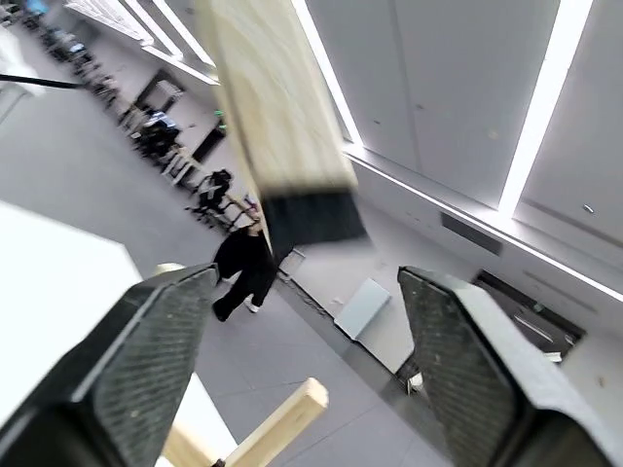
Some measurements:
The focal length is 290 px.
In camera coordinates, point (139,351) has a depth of 6.1 cm.
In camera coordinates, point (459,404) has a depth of 6.4 cm.
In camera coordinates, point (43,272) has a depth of 48.2 cm.
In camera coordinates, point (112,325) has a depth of 6.1 cm.
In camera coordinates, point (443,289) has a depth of 7.2 cm.
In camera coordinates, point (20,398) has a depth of 30.2 cm.
